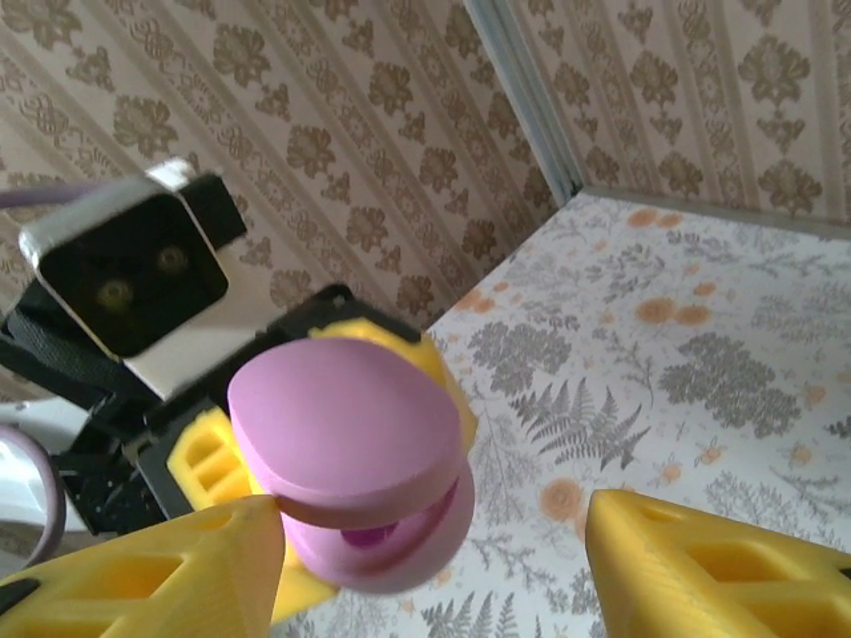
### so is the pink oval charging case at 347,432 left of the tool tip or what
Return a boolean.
True

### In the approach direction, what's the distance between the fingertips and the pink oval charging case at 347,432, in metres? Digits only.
0.010

